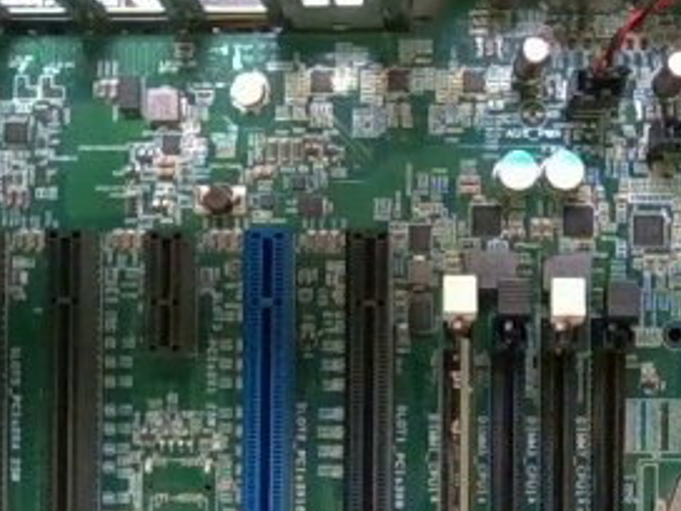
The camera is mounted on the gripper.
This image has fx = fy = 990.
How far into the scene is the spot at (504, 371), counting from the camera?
Roughly 200 millimeters
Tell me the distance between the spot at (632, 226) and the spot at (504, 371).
Roughly 40 millimeters
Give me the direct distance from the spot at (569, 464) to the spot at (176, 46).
Roughly 120 millimeters
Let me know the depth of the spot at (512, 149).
Roughly 206 millimeters
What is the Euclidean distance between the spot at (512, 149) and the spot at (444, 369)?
Roughly 48 millimeters
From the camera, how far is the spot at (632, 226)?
Roughly 202 millimeters
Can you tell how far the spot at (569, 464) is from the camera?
Roughly 198 millimeters
